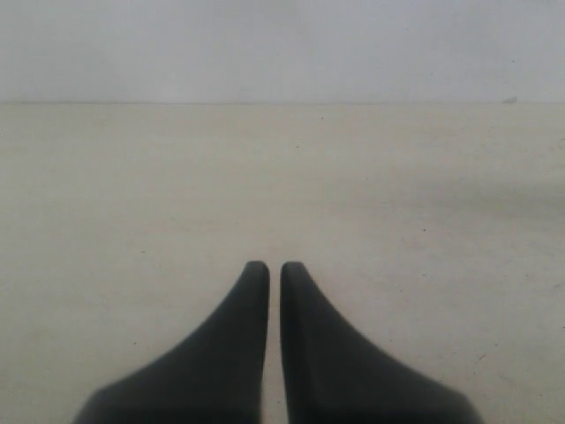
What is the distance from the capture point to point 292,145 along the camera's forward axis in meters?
0.564

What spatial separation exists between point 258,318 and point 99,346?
0.271 m

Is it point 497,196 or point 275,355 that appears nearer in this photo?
point 275,355

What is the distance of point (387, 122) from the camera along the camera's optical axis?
622 millimetres

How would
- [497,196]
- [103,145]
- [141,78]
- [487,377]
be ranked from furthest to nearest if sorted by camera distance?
1. [141,78]
2. [103,145]
3. [497,196]
4. [487,377]

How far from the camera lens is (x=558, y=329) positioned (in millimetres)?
329

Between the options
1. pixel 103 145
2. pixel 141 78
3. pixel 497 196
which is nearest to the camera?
pixel 497 196

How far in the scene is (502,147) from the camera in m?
0.562

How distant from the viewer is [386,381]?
6.2 centimetres

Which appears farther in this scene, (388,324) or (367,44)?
(367,44)

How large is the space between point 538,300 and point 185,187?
34.8cm

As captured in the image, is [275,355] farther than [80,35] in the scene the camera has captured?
No

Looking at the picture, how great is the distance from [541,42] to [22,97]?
774mm

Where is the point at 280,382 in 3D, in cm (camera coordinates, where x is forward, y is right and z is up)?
(29.6, 0.0, -12.9)

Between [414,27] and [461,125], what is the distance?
15.3cm

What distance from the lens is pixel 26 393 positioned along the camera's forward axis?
281 millimetres

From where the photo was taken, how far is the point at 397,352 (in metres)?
0.310

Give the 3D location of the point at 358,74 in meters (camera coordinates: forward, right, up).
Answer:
(0.656, 0.117, 0.177)

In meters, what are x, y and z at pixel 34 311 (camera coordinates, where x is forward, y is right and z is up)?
(0.336, -0.188, -0.091)

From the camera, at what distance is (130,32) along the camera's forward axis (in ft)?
2.028

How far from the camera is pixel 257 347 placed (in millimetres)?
75

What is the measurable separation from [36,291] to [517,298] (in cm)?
38.6

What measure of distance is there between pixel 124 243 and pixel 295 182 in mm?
192
